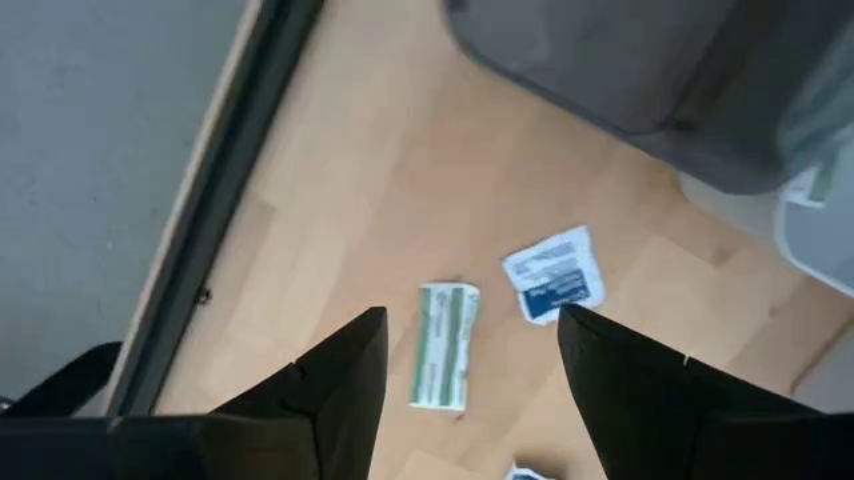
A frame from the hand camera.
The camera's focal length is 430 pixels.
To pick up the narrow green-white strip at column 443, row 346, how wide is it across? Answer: 3.1 cm
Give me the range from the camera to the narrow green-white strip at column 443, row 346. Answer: 25.8 cm
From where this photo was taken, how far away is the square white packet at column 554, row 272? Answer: 24.3 cm
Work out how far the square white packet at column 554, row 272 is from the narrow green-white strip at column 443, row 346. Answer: 7.8 cm
